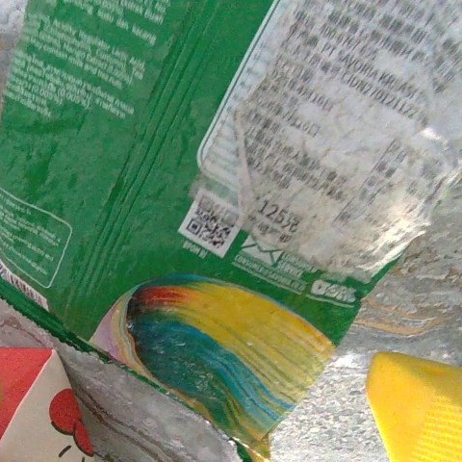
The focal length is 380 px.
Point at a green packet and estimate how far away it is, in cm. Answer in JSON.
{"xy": [215, 168], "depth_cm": 7.9}
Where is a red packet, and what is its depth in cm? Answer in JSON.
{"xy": [38, 427], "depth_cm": 15.5}
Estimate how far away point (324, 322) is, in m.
0.090
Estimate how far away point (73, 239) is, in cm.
9.7
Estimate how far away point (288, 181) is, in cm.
7.6
